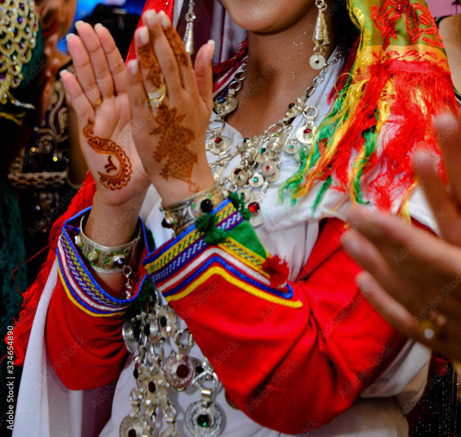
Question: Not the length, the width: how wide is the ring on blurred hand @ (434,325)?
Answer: 22 mm

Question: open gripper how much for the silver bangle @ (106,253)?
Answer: 65 mm

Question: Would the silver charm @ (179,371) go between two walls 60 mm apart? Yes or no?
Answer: yes

